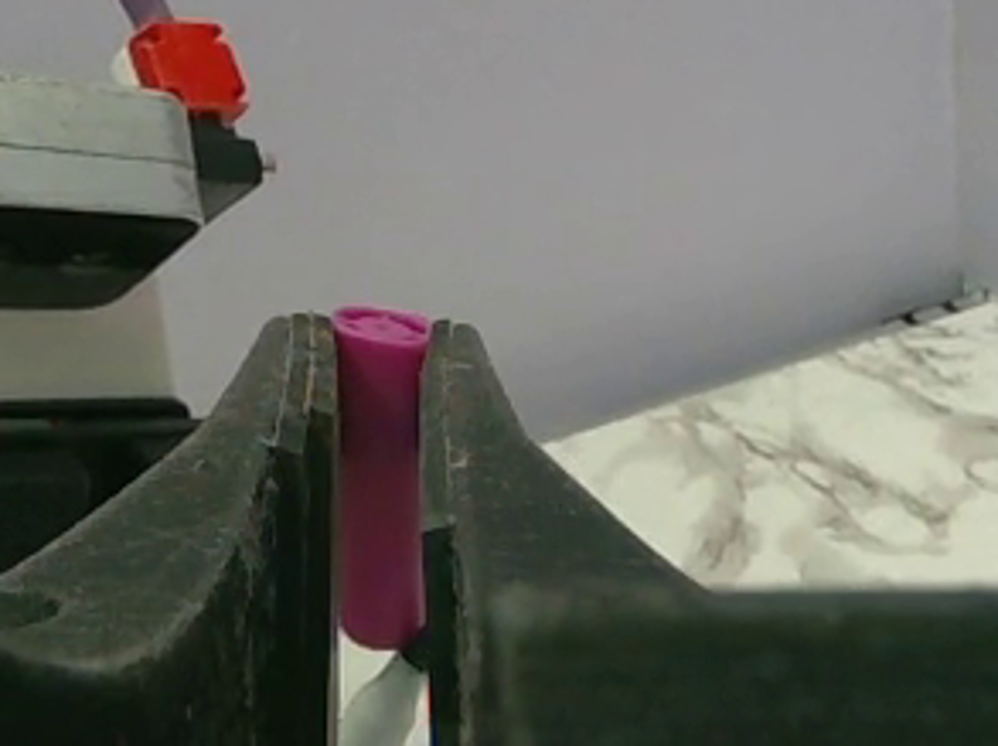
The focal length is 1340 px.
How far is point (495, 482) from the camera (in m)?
0.096
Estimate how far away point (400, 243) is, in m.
0.751
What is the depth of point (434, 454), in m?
0.103
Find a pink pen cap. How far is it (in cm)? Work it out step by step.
Location: (379, 464)
Edge pixels: (381, 311), (381, 648)
Apparent size = 648 - 311 = 337 px
Real size ≈ 3.6 cm
Depth = focal length × real size / apparent size = 1340 × 3.6 / 337 = 14.3 cm
